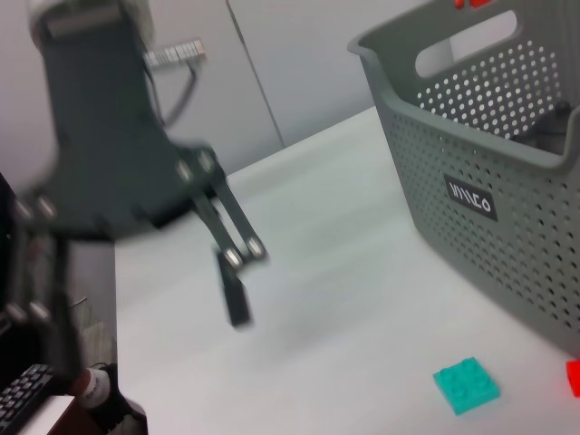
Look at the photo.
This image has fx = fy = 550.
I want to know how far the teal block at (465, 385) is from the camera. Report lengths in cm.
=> Roughly 36.6 cm.
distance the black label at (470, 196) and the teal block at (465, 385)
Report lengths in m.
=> 0.126 m or so.
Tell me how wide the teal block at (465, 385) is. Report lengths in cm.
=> It measures about 3.3 cm.
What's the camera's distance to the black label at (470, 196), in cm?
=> The depth is 37.0 cm.
